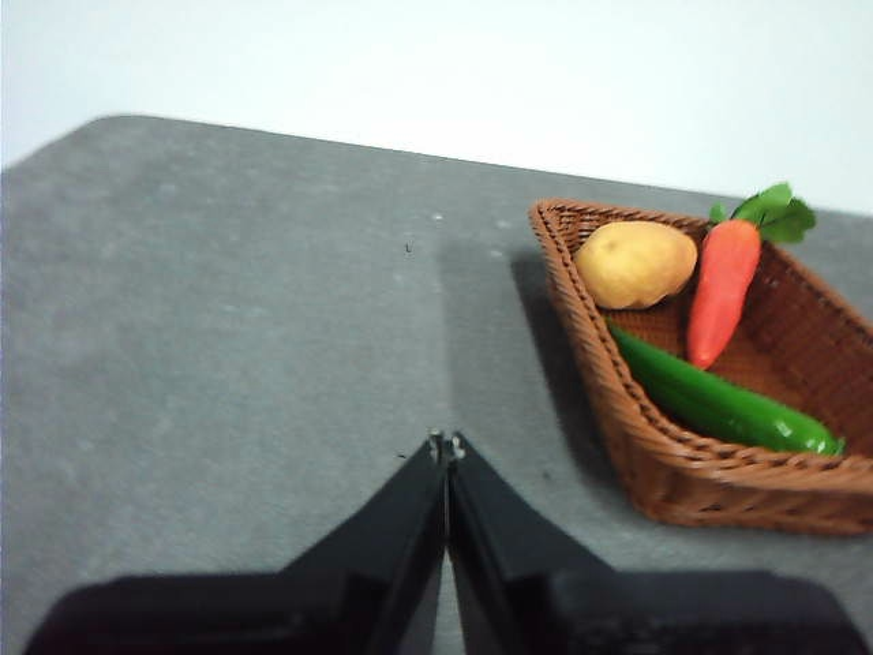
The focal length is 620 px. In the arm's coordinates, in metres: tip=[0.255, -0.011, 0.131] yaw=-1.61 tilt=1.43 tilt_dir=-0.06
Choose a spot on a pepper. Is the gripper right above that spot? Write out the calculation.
Pepper: at (716, 401)
Where the gripper would land: below the image
Offset right in the image: about 0.157 m
Offset up in the image: about 0.162 m
Image right, in the arm's axes = (cos(yaw), sin(yaw)) = (cos(-1.61), sin(-1.61)) = (-0.039, -0.999)
Image up, in the arm's axes = (-sin(yaw), cos(yaw)) = (0.999, -0.039)
Move = offset right * image right + offset up * image up = 0.157 * (-0.039, -0.999) + 0.162 * (0.999, -0.039) = (0.156, -0.163) m
Target = tip + move = (0.255, -0.011) + (0.156, -0.163) = (0.411, -0.174) m
Length of the move = sqrt(0.156^2 + (-0.163)^2) = 0.226 m
Lined up (within 0.02 m)? 0.226 >= 0.02, so no
